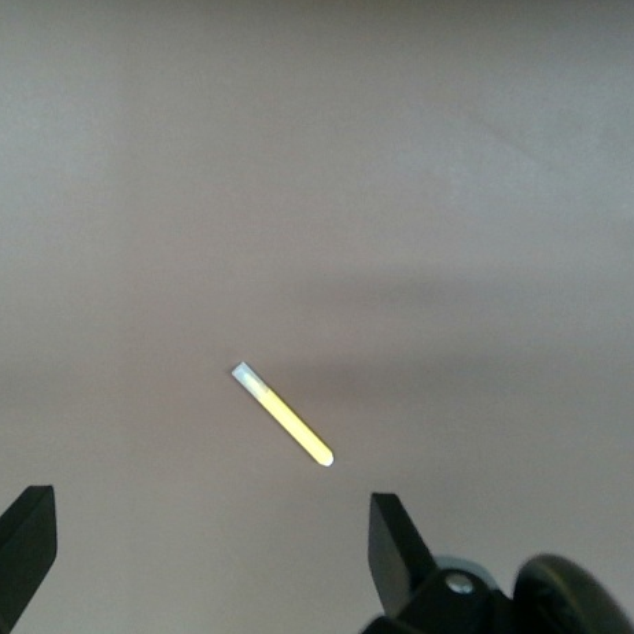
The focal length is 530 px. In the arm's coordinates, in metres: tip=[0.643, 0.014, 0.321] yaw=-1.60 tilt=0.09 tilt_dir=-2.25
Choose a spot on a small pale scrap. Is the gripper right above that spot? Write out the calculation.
Small pale scrap: pixel (242, 372)
Spot straight below the gripper: (209, 313)
Error right in the picture ≈ 0.029 m
Error up in the picture ≈ -0.055 m
Picture right, in the arm's axes = (cos(yaw), sin(yaw)) = (cos(-1.60), sin(-1.60)) = (-0.029, -1.000)
Picture up, in the arm's axes = (-sin(yaw), cos(yaw)) = (1.000, -0.029)
Move = error right × picture right + error up × picture up = 0.029 × (-0.029, -1.000) + (-0.055) × (1.000, -0.029) = (-0.056, -0.027) m
New position = tip + move = (0.643, 0.014) + (-0.056, -0.027) = (0.587, -0.013) m
Length of the move = √((-0.056)² + (-0.027)²) = 0.062 m
Lined up (within 0.02 m)? 0.062 ≥ 0.02, so no
